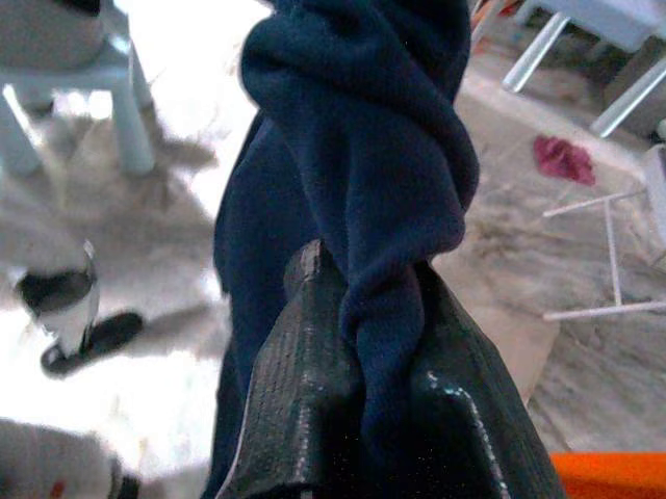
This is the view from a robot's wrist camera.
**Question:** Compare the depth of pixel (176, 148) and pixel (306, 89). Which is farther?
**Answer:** pixel (176, 148)

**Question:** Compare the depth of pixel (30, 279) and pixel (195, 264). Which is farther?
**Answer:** pixel (195, 264)

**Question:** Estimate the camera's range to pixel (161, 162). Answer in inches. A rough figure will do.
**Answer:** 43

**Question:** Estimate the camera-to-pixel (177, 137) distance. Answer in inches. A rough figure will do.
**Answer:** 46

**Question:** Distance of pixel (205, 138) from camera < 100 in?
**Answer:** Yes.

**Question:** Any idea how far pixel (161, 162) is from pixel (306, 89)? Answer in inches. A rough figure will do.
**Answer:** 45

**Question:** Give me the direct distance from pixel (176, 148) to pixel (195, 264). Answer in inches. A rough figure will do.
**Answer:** 14

